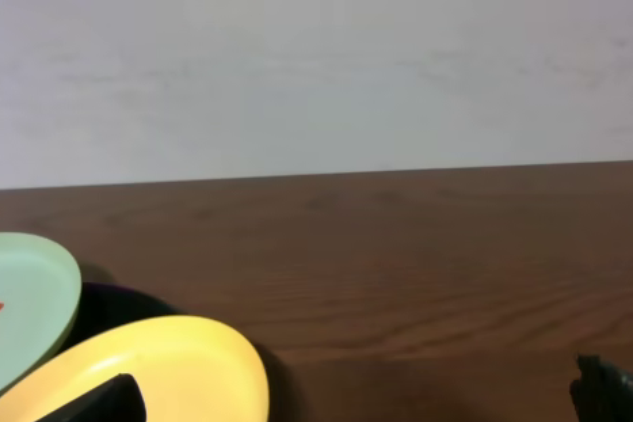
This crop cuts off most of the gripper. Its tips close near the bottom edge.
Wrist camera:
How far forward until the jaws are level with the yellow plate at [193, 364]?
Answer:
roughly 15.6 cm
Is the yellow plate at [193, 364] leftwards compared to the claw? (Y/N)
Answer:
Y
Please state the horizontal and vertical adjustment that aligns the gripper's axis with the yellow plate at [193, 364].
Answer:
left 10.2 cm, then down 12.1 cm
